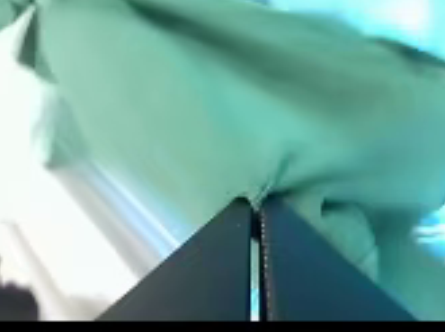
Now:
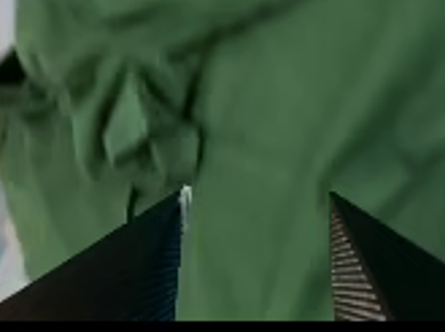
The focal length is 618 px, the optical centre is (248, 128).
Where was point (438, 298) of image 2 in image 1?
on the gripper
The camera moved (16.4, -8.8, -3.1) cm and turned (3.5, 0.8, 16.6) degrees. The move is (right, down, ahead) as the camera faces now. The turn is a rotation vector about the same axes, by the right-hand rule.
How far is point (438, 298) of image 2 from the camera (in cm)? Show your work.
Same point in image 1: it moves with the camera, so can't triangulate
Depth by eye: about 14.7 cm
